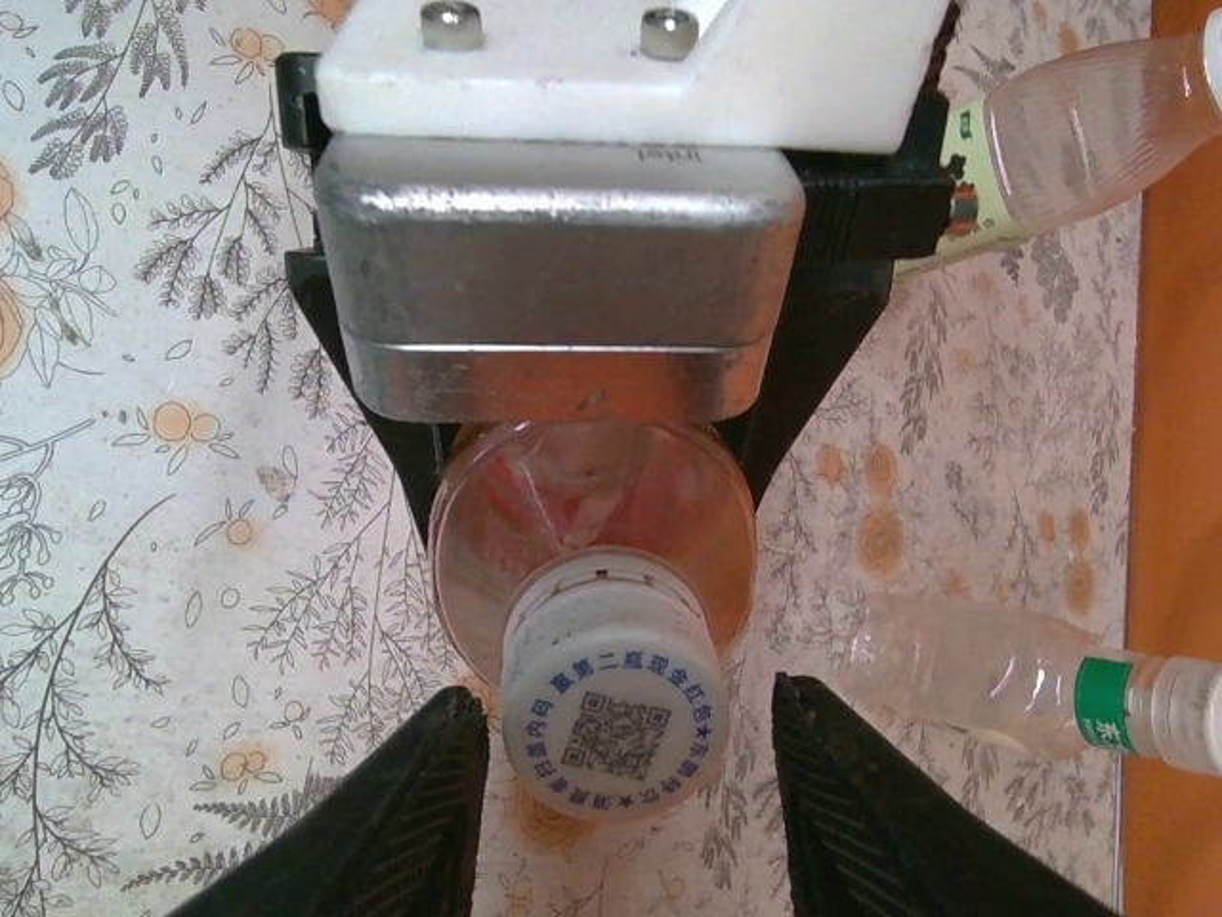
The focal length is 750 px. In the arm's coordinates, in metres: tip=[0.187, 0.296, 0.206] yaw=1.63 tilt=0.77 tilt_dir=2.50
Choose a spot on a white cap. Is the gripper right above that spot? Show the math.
White cap: at (615, 709)
Going straight down, the gripper lands at: (629, 714)
Offset right in the picture ≈ -0.005 m
Offset up in the picture ≈ 0.001 m
Picture right, in the arm's axes = (cos(yaw), sin(yaw)) = (cos(1.63), sin(1.63)) = (-0.059, 0.998)
Picture up, in the arm's axes = (-sin(yaw), cos(yaw)) = (-0.998, -0.059)
Move = offset right × picture right + offset up × picture up = -0.005 × (-0.059, 0.998) + 0.001 × (-0.998, -0.059) = (-0.001, -0.005) m
Goal = tip + move = (0.187, 0.296) + (-0.001, -0.005) = (0.186, 0.291) m
Distance to move = √((-0.001)² + (-0.005)²) = 0.005 m
Lined up (within 0.02 m)? 0.005 < 0.02, so yes
